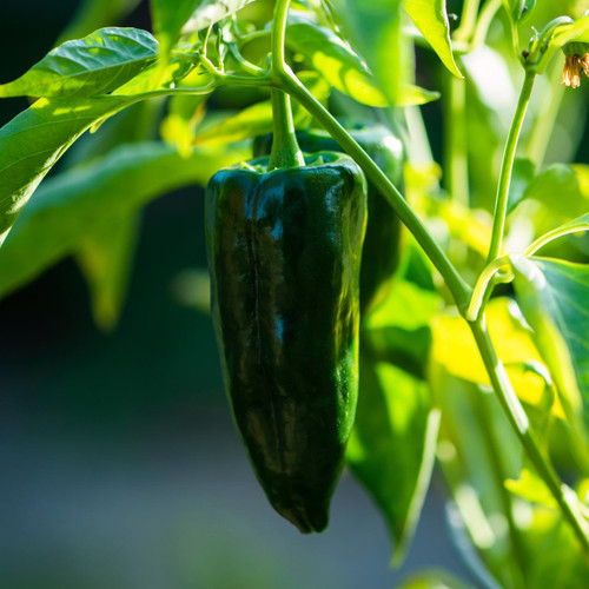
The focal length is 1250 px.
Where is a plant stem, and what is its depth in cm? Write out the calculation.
Pixel: (383, 187)
Edge pixels: (286, 72), (468, 300)
Size in the image = sqrt((468 - 286)^2 + (300 - 72)^2) = 292 px
Physical size ≈ 8.4 cm
Depth = focal length * physical size / size in the image = 1250 * 8.4 / 292 = 36.0 cm
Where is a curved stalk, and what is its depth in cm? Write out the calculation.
Pixel: (508, 167)
Edge pixels: (489, 259), (529, 71)
Size in the image = sqrt((529 - 489)^2 + (259 - 71)^2) = 192 px
Physical size ≈ 5.8 cm
Depth = focal length * physical size / size in the image = 1250 * 5.8 / 192 = 37.8 cm
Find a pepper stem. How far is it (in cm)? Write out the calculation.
Pixel: (284, 134)
Edge pixels: (279, 90), (286, 166)
Size in the image = sqrt((286 - 279)^2 + (166 - 90)^2) = 76 px
Physical size ≈ 2.4 cm
Depth = focal length * physical size / size in the image = 1250 * 2.4 / 76 = 39.5 cm
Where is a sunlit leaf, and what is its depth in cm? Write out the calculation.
Pixel: (394, 445)
Edge pixels: (384, 363), (401, 558)
Size in the image = sqrt((401 - 384)^2 + (558 - 363)^2) = 196 px
Physical size ≈ 7.8 cm
Depth = focal length * physical size / size in the image = 1250 * 7.8 / 196 = 49.7 cm
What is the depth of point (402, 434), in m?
0.493
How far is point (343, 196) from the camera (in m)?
0.391
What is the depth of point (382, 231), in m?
0.442
